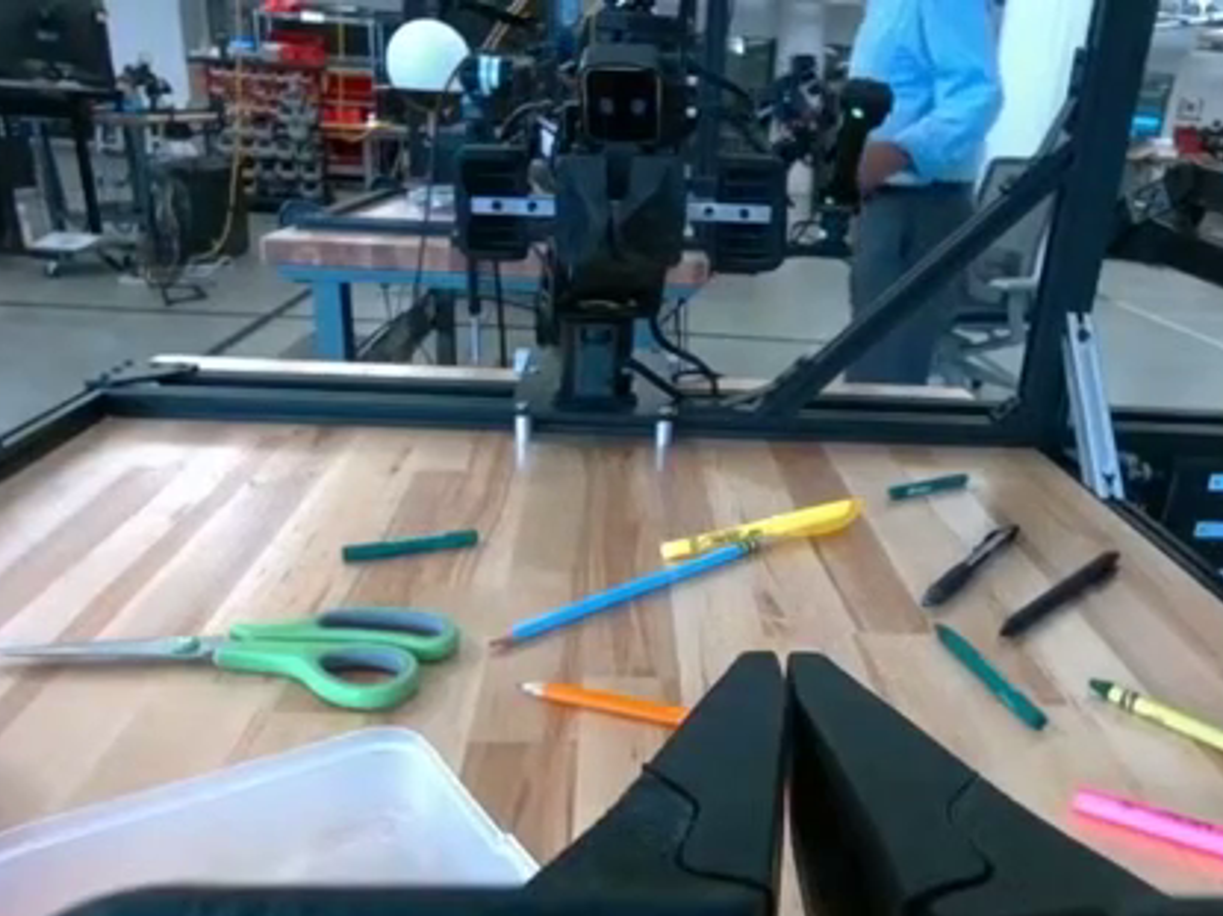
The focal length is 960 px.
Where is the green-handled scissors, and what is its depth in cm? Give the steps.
Pixel: (378, 643)
Opposite edges: (19, 658), (443, 658)
Apparent size = 443 - 19 = 424 px
True size: about 18.9 cm
Distance from the camera = focal length * true size / apparent size = 960 * 18.9 / 424 = 42.8 cm
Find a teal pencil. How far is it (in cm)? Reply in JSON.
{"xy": [959, 646], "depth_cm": 47.3}
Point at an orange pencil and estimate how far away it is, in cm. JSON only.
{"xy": [579, 696], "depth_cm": 41.9}
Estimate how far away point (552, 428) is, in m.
0.753
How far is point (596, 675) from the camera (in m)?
0.440
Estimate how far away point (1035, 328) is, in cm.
77.0
